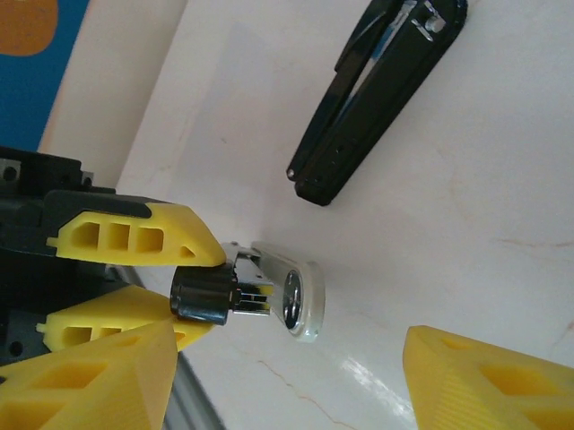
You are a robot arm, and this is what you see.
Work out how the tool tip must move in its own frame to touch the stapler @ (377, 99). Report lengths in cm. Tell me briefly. Travel 5.5cm right, 3.7cm up and 16.5cm forward.
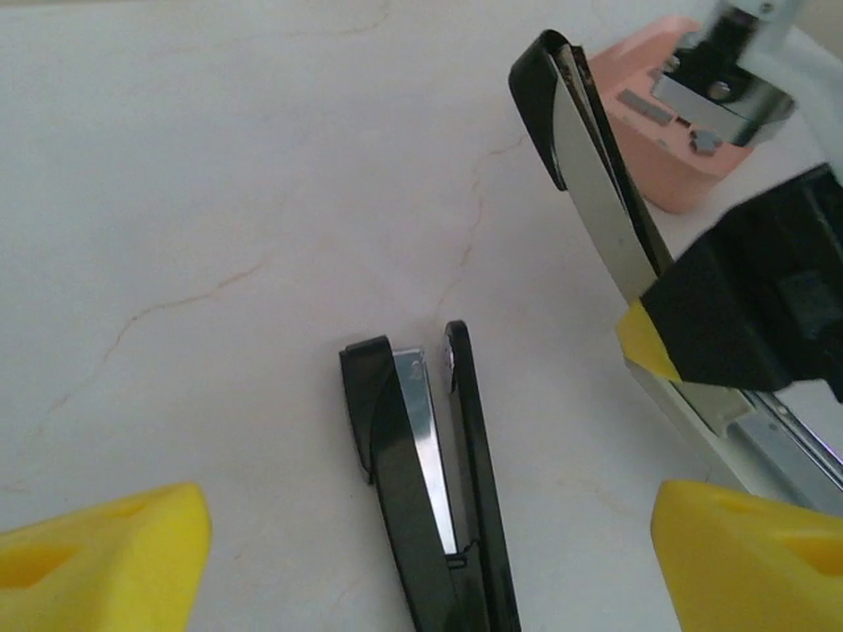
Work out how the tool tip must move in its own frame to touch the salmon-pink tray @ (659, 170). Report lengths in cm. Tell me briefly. Travel 15.7cm right, 0.9cm up and 28.8cm forward.
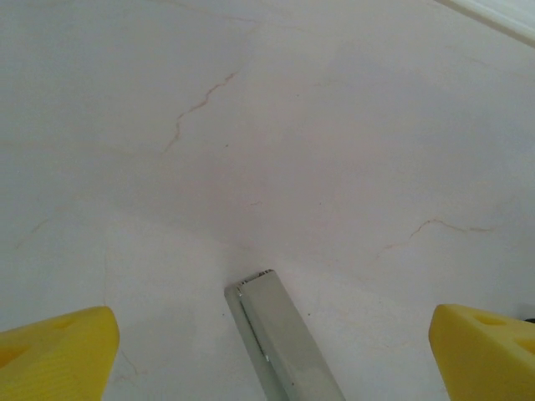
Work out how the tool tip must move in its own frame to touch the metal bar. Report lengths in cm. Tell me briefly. Travel 0.5cm right, 7.5cm down and 5.7cm forward.
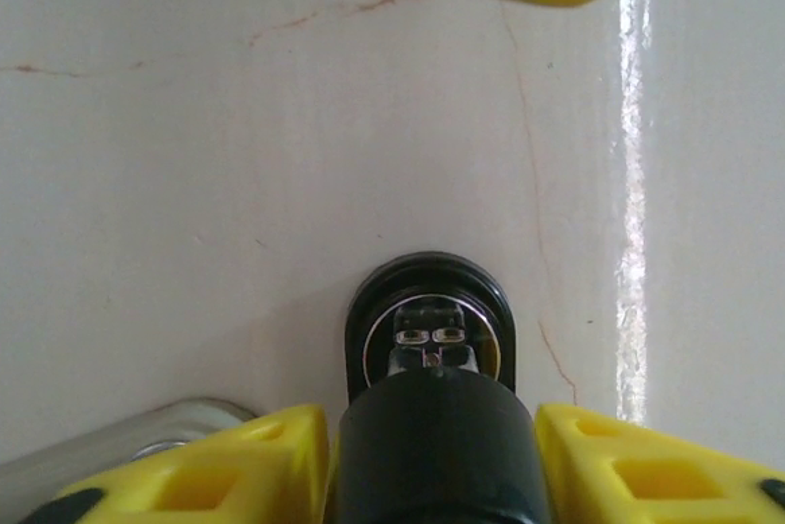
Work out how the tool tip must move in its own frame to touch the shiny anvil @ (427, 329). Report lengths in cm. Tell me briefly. Travel 0.1cm left, 0.9cm up and 1.8cm forward.
